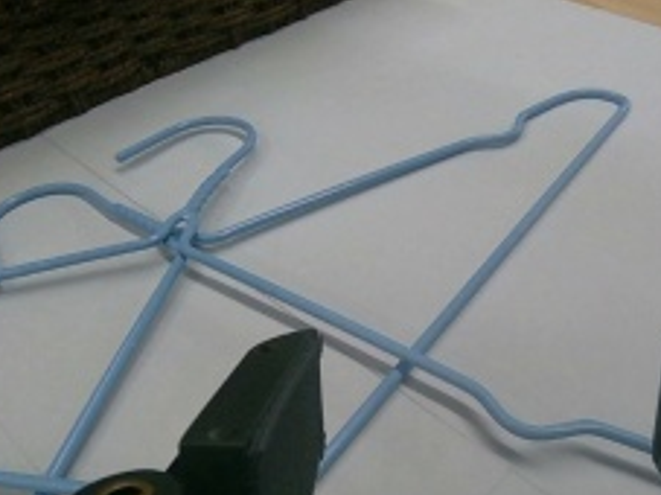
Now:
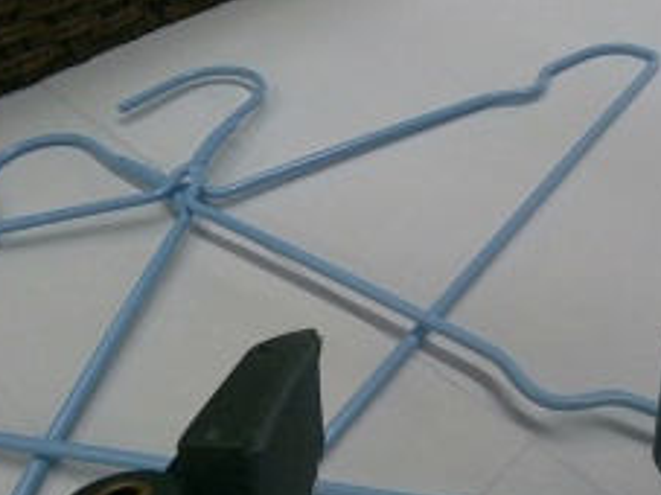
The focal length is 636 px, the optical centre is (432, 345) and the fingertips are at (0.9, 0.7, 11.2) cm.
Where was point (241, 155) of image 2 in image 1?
[234, 201]
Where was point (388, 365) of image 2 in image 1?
[374, 400]
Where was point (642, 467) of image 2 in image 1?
[615, 492]
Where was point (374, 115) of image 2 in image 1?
[359, 160]
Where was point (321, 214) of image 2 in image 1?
[309, 256]
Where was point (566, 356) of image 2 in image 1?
[541, 388]
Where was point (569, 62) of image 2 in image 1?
[545, 107]
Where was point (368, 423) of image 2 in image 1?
[354, 456]
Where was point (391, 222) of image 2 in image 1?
[376, 263]
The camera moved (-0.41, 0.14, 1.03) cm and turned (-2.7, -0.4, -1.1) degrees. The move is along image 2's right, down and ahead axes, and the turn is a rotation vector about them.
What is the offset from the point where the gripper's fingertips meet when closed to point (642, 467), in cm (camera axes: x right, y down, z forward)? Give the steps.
Same point in image 1: (615, 492)
Lens distortion: small
Corrected for the turn = (615, 492) rotated by (2.7, 0.4, 1.1) degrees = (615, 464)
Parallax in x = 615 - 642 = -27 px
Pixels from centre = 615 - 432 = 183 px
Depth = (focal length * move right - pixels from centre * move ahead) / parallax = (636 * (-0.41) - 183 * 1.03) / (-27) = (-260.76 - 188.49) / (-27) = -449.25 / (-27) = 16.6 cm
Right of the camera = (x - centre x) * depth / focal length = (642 - 432) * 16.6 / 636 = 5.5 cm
Down from the camera = (y - centre y) * depth / focal length = (467 - 345) * 16.6 / 636 = 3.2 cm
From the fingertips = (right, down, depth) - fingertips = (5.5, 3.2, 16.6) - (0.9, 0.7, 11.2) = (4.6, 2.5, 5.4) cm
If I closed now, would that point be between the fingertips? no
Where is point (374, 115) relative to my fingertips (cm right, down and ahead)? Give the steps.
Same point in image 1: (359, 160)
Lens distortion: small
Corrected for the turn = (359, 160) rotated by (2.7, 0.4, 1.1) degrees = (366, 126)
Parallax in y = 126 - 115 = 11 px
Pixels from centre = 126 - 345 = -219 px
Depth = (focal length * move down - pixels from centre * move ahead) / parallax = (636 * 0.14 - (-219) * 1.03) / 11 = (89.04 - (-225.57)) / 11 = 314.61 / 11 = 28.6 cm
Right of the camera = (x - centre x) * depth / focal length = (374 - 432) * 28.6 / 636 = -2.6 cm
Down from the camera = (y - centre y) * depth / focal length = (115 - 345) * 28.6 / 636 = -10.3 cm
From the fingertips = (right, down, depth) - fingertips = (-2.6, -10.3, 28.6) - (0.9, 0.7, 11.2) = (-3.5, -11.0, 17.4) cm
If I closed now, would that point be between the fingertips? no
